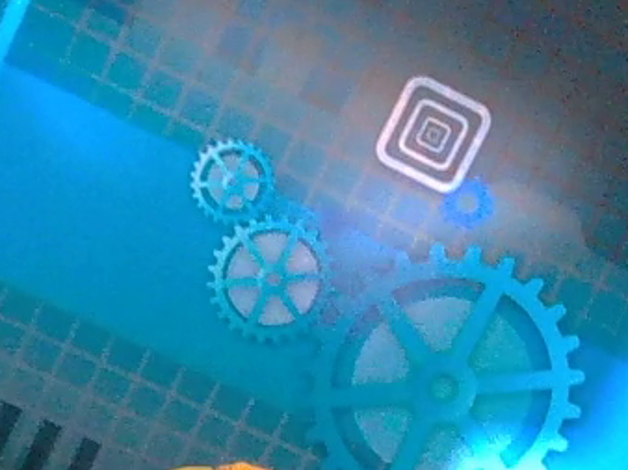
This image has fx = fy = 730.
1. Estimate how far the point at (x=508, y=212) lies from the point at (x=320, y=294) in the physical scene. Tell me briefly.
Straight line: 19.9cm.
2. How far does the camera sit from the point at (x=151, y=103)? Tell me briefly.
Looks like 66.2cm.
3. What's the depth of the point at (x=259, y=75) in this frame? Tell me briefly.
67.8cm, roughly.
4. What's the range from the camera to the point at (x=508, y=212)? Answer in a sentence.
I'd say 73.7cm.
